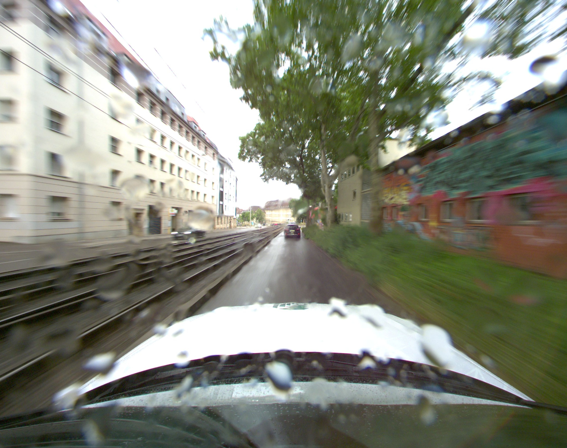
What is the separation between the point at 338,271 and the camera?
6.67 meters

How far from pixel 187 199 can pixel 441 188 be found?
109 ft

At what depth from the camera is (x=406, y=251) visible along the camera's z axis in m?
5.45

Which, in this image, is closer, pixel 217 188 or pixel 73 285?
pixel 73 285

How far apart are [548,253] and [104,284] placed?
11.3m

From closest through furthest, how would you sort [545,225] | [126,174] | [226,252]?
[545,225]
[226,252]
[126,174]

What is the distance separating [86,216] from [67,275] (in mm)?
14277

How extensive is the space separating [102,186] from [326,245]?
785 inches

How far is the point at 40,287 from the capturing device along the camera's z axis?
4969mm

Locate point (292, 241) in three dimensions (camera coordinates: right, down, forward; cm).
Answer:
(40, 160, 1847)

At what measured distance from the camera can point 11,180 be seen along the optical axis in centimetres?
1327

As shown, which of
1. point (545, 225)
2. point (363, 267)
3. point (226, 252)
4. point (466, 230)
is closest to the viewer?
point (363, 267)

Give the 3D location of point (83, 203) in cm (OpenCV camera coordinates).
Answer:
(-1596, -148, 1663)

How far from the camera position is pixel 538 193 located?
5548 mm

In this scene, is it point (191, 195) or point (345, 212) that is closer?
point (345, 212)

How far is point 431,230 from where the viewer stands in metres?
9.91

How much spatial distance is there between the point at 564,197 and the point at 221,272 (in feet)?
30.4

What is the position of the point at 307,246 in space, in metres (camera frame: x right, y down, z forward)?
(1.36, 1.56, 14.14)

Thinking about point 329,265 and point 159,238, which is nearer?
point 329,265

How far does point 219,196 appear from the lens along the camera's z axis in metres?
47.9

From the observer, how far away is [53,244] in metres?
14.2

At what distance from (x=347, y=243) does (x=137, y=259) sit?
26.1 feet

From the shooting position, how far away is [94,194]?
690 inches
